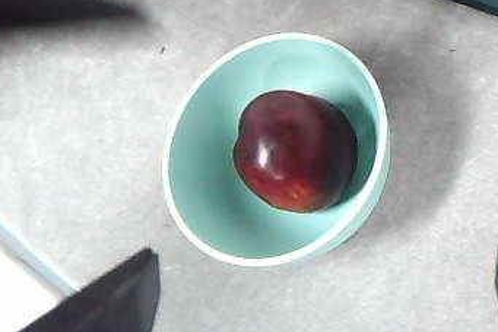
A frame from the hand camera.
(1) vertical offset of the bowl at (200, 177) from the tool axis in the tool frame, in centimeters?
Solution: Down 8.9 cm.
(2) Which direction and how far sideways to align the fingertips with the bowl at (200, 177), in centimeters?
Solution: Left 6.8 cm.
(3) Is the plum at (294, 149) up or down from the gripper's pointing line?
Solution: Down.
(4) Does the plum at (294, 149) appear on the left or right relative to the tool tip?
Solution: Left.
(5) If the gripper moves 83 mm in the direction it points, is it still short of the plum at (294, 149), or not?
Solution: Yep.
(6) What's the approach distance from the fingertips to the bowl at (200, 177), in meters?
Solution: 0.211 m.
